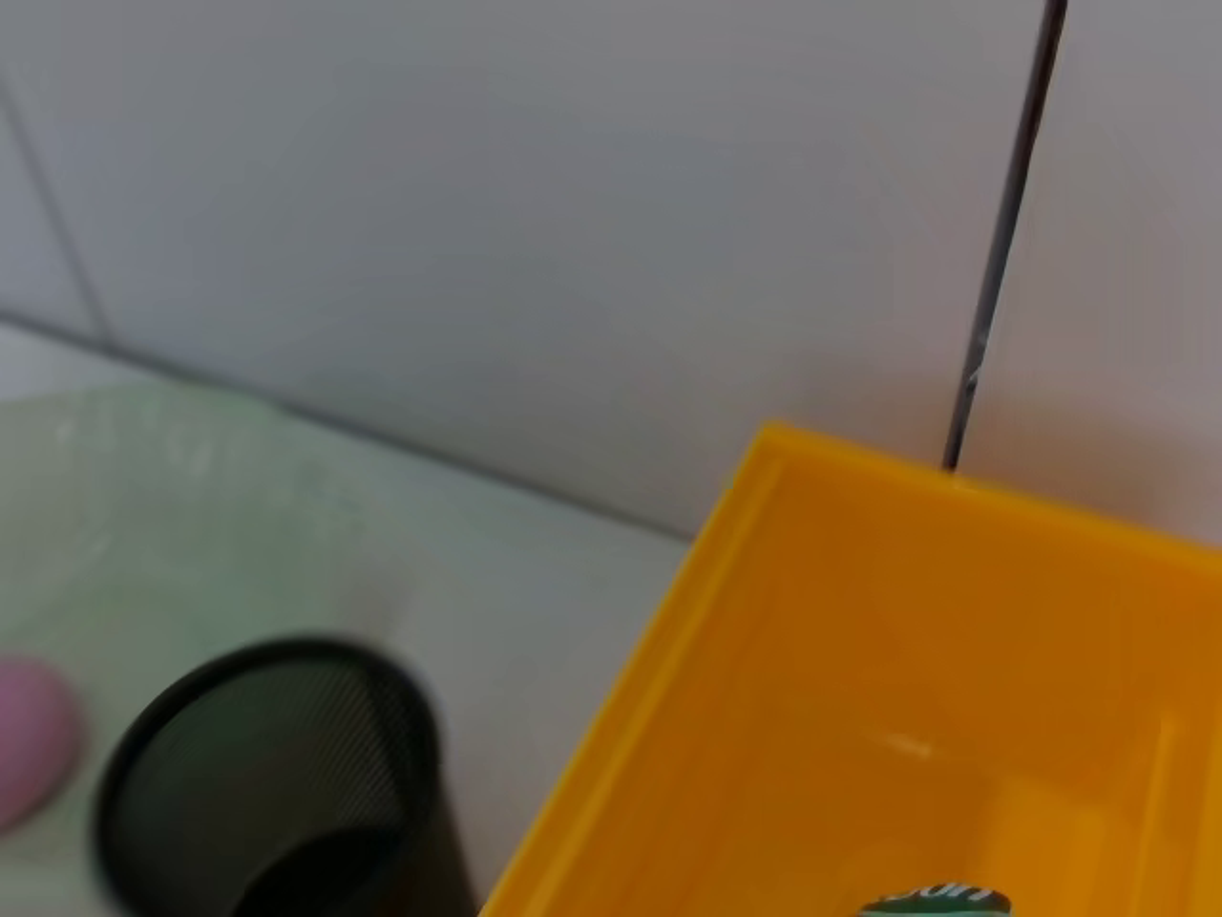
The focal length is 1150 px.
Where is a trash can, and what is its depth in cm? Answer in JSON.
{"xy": [273, 788], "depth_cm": 33.5}
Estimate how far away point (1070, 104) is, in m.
0.29
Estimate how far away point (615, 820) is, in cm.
27.5
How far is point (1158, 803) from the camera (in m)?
0.32
